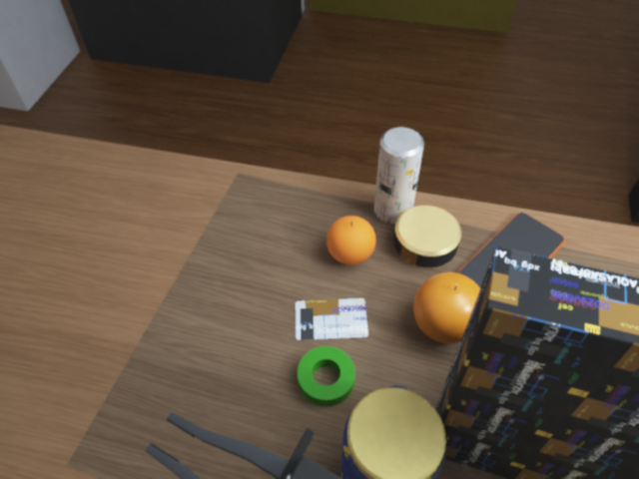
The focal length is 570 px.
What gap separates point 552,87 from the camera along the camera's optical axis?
216.0 centimetres

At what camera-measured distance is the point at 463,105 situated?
6.897ft

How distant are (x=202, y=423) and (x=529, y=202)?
1462 mm

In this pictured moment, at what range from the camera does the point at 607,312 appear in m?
0.358

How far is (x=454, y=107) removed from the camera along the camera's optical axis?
6.876 feet

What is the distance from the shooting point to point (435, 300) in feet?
2.045

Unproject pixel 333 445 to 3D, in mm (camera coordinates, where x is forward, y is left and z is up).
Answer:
(596, -15, -217)

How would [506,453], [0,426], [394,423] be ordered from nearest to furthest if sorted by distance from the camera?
[394,423], [506,453], [0,426]

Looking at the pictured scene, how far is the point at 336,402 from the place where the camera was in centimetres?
61.9

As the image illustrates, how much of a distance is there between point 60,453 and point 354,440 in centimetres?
33.4

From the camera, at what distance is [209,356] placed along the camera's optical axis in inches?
26.08

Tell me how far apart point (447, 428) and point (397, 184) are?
312 mm

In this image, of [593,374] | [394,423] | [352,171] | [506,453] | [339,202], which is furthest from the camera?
[352,171]

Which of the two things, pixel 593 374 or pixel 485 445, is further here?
pixel 485 445

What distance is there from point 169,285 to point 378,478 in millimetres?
388

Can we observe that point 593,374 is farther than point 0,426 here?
No

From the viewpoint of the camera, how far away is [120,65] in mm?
2294

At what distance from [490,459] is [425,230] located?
29.2 cm

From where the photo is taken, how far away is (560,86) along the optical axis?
216.3cm

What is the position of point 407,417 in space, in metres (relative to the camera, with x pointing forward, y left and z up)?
(0.480, -0.075, -0.151)

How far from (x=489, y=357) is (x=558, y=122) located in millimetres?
1857

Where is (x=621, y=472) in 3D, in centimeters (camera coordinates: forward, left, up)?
(48.4, -25.8, -19.9)

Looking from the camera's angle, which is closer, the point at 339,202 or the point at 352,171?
the point at 339,202
